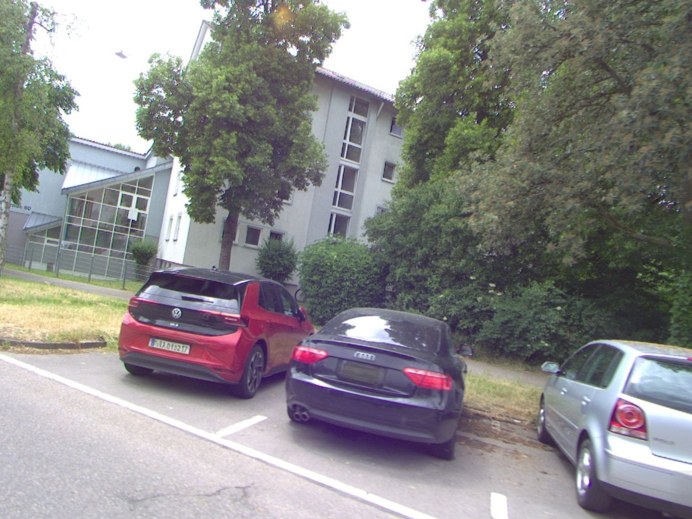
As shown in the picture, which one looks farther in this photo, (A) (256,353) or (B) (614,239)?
(B) (614,239)

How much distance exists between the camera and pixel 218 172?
1680 centimetres

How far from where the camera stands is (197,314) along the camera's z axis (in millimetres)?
5688

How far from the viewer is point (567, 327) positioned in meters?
13.3

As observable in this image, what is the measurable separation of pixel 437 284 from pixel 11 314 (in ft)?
36.1

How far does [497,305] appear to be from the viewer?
13807mm

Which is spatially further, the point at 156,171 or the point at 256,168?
the point at 156,171

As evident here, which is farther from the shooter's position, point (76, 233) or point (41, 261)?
point (41, 261)

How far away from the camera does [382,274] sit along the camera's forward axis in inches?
656

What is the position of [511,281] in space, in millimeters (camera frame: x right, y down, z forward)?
(5339, 682, 16209)

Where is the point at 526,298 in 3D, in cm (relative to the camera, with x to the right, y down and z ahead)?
(498, 105, 1384)

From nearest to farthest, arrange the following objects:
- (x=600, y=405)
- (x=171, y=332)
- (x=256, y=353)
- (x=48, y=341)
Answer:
(x=600, y=405) → (x=171, y=332) → (x=256, y=353) → (x=48, y=341)

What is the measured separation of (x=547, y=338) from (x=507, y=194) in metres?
7.09

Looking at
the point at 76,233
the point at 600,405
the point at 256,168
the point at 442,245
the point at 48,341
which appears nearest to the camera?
the point at 600,405

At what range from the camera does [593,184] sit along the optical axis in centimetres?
700

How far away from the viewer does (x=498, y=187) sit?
771 cm

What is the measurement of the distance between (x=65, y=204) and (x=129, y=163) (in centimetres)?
544

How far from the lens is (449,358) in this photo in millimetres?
4836

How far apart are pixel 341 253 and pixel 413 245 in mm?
2656

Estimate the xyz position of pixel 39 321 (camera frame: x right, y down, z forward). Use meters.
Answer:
(-5.01, 0.97, 7.80)

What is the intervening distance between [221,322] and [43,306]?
6.67 metres

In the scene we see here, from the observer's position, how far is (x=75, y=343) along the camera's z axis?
7255 millimetres

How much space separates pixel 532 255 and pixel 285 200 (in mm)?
14899
